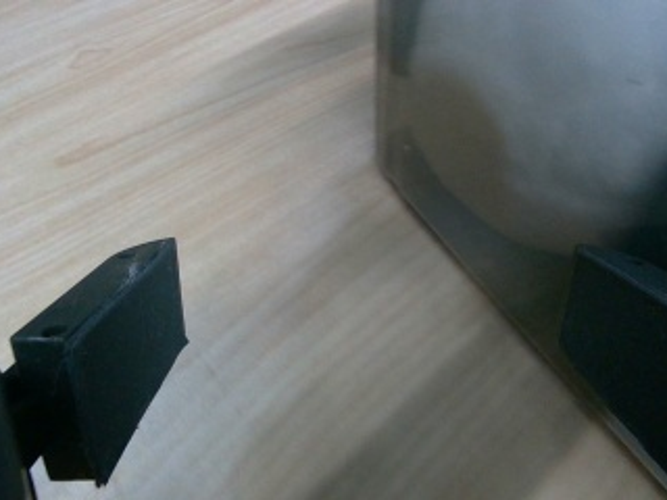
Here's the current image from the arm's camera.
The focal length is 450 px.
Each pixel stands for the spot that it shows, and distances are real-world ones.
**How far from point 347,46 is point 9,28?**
The segment joining point 9,28 and point 347,46 has a length of 172 millimetres.

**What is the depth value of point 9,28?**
In camera coordinates, point 9,28 has a depth of 225 millimetres.

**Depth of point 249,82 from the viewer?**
The distance from the camera to point 249,82 is 208 millimetres.

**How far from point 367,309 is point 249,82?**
A straight line from point 249,82 to point 367,309 would be 124 millimetres long.

